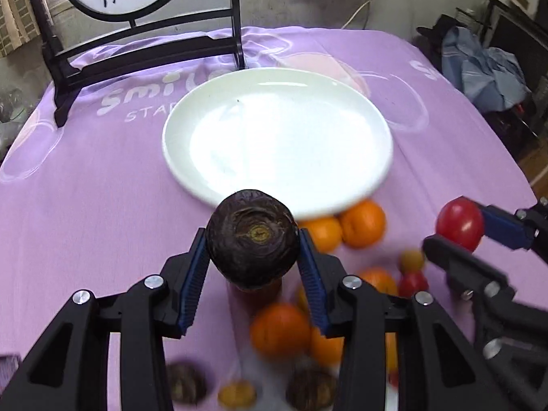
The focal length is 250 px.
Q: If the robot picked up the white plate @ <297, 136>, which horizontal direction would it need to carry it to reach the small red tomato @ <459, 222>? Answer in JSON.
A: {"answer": "right"}
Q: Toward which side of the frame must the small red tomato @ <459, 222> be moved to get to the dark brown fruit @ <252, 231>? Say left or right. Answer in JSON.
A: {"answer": "left"}
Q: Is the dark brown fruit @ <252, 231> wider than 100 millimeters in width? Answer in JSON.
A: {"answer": false}
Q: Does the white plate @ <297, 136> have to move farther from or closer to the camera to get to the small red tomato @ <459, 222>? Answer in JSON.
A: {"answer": "closer"}
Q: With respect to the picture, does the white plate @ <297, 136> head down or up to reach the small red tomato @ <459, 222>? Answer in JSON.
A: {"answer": "down"}
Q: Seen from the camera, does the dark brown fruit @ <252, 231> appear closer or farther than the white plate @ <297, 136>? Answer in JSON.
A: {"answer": "closer"}
